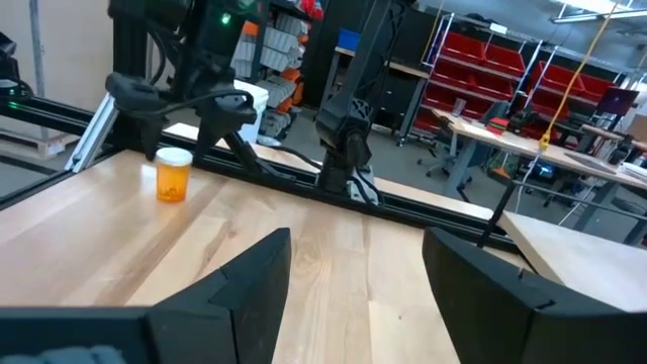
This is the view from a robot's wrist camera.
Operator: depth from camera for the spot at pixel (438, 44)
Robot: 371.9 centimeters
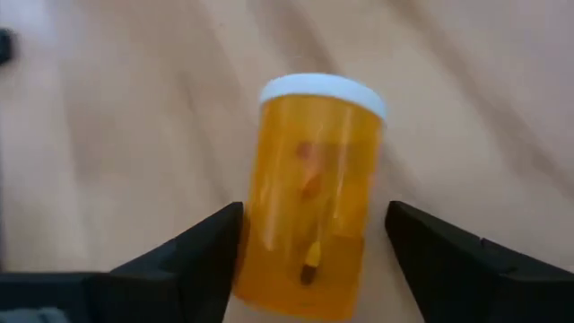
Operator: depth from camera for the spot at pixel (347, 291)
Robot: 8.1 centimeters
